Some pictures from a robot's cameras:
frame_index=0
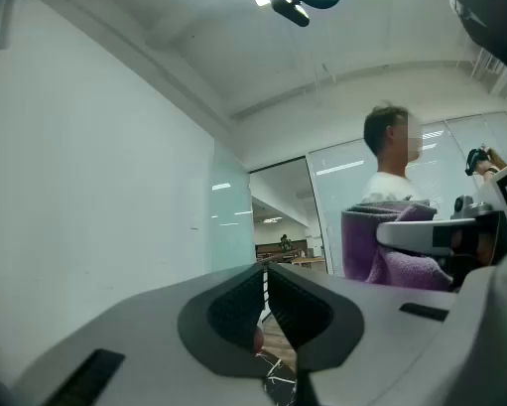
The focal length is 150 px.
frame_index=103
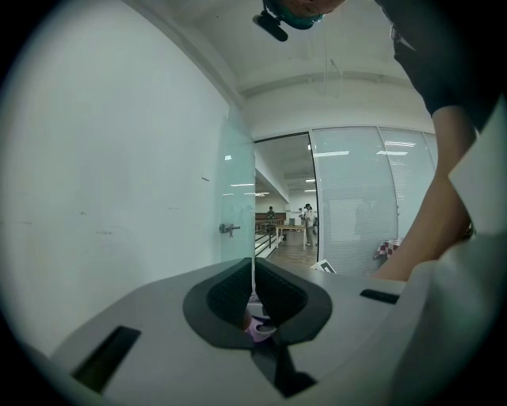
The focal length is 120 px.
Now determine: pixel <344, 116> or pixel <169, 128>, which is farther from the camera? Pixel <344, 116>.
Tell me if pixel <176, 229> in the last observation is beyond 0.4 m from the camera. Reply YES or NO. YES.
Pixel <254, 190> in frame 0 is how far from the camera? 2.23 m.
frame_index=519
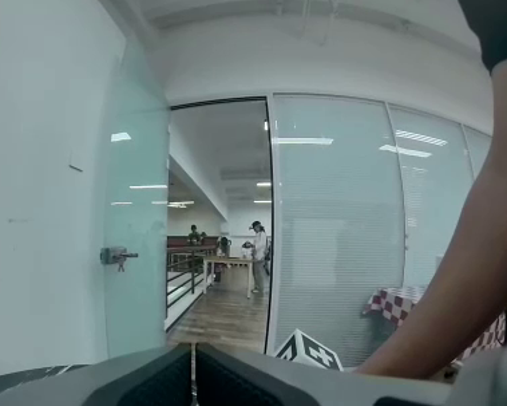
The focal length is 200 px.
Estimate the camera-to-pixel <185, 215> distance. 2.73 m.
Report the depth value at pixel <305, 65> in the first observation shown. 1.31 m.
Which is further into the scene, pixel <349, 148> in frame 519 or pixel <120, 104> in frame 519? Pixel <349, 148> in frame 519.
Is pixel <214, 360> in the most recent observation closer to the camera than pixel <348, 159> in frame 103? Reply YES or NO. YES.
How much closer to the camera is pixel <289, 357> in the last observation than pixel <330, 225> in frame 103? 1.14 m.
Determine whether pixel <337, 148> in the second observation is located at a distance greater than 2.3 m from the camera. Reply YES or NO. NO.
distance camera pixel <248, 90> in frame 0 1.78 m.
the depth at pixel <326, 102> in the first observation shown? 1.65 m.
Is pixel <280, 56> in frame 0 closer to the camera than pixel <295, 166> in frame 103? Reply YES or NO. YES.
